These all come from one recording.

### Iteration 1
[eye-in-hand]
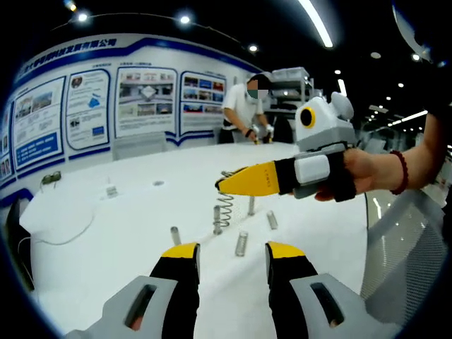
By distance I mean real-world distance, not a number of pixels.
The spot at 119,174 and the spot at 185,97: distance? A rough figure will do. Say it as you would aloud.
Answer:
two hundred centimetres

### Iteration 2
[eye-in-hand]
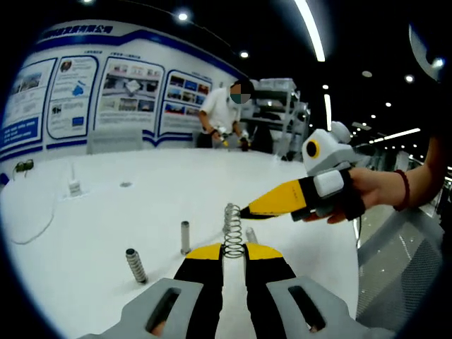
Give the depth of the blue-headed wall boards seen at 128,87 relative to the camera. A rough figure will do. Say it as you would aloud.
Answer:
one hundred forty-three centimetres
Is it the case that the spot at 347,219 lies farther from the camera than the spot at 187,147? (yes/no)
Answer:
no
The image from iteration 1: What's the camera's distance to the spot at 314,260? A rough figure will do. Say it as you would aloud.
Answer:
nineteen centimetres
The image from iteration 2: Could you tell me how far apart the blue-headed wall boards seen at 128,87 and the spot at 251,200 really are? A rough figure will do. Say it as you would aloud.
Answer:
two hundred thirteen centimetres
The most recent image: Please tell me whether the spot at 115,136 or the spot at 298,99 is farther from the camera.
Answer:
the spot at 298,99
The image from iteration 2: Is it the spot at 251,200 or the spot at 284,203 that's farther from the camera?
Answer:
the spot at 251,200
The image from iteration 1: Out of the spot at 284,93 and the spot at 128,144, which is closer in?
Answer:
the spot at 128,144
